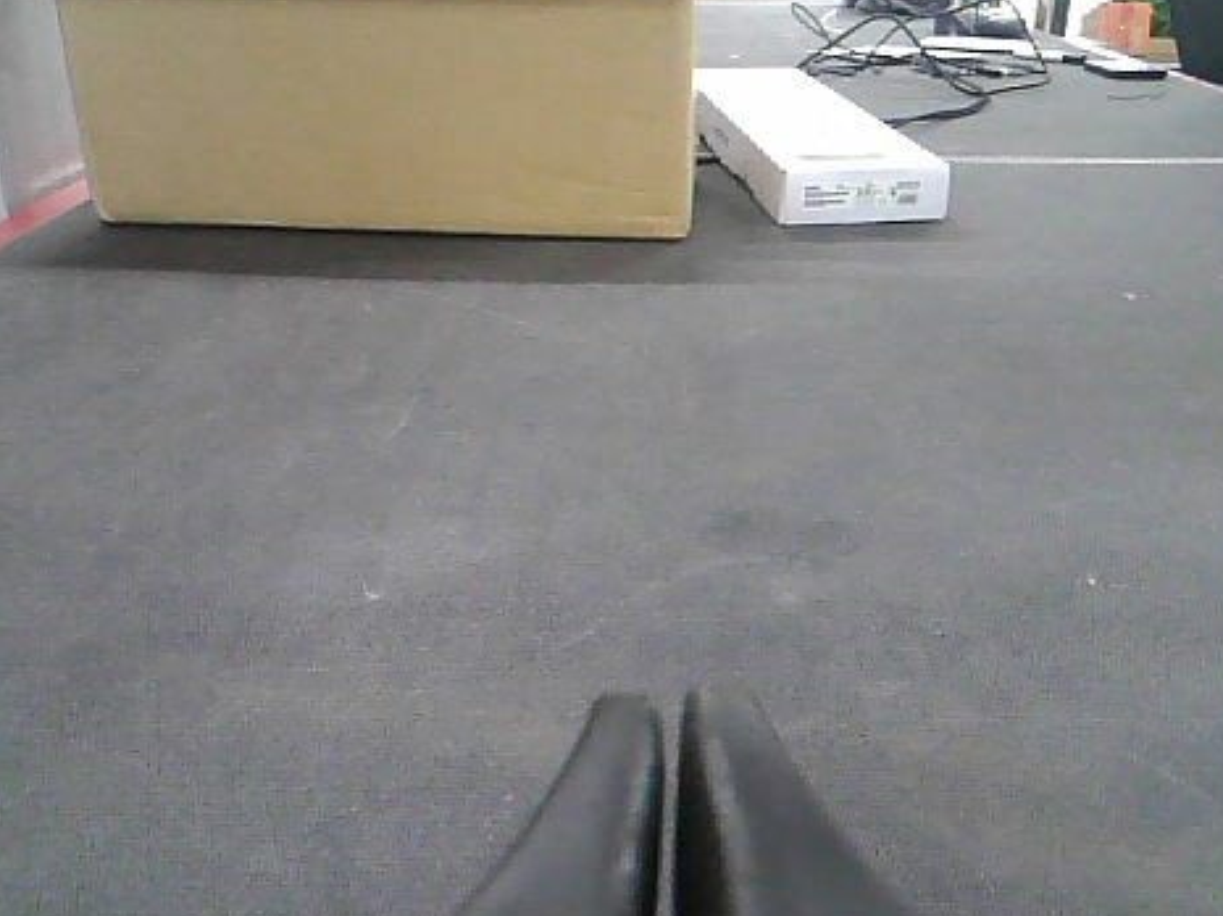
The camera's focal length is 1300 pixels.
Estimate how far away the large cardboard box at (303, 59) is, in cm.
93.7
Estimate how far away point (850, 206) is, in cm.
104.8
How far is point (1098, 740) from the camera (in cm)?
41.6
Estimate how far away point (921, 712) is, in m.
0.429
